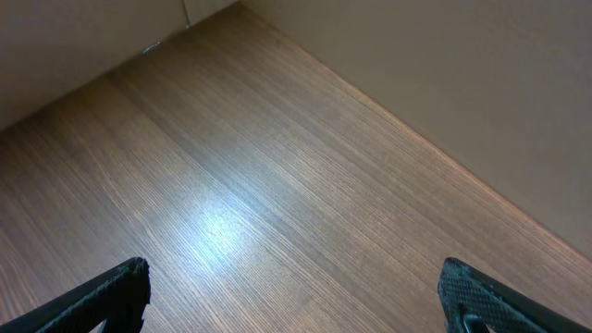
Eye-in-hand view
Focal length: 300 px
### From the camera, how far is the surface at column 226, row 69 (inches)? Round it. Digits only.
20

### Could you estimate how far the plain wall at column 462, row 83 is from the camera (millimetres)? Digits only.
353

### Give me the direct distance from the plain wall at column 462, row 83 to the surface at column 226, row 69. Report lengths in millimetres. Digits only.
361

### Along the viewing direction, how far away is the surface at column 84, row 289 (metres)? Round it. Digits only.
0.07

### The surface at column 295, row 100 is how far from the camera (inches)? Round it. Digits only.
19

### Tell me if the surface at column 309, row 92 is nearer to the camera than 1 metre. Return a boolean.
true

